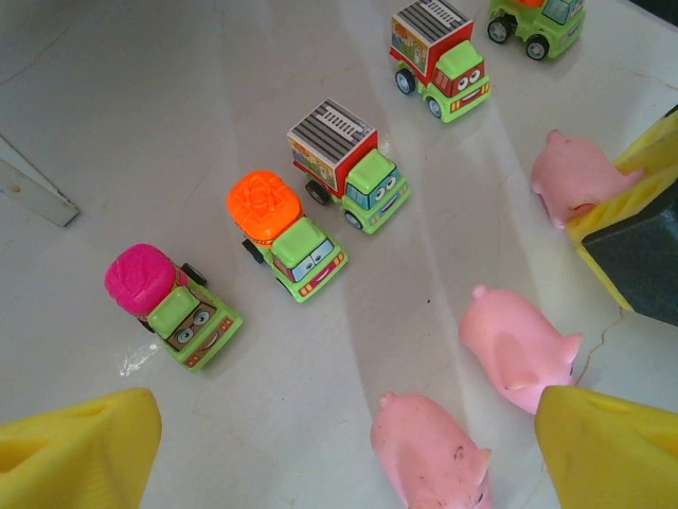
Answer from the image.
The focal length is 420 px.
Guess how far pixel <661, 53> is from the lens.
21.3 centimetres

how far away is pixel <371, 140> from the camera in this shot
17.2 centimetres

Of the two, pixel <389, 37> and pixel <489, 347>, which one is farther back?
pixel <389, 37>

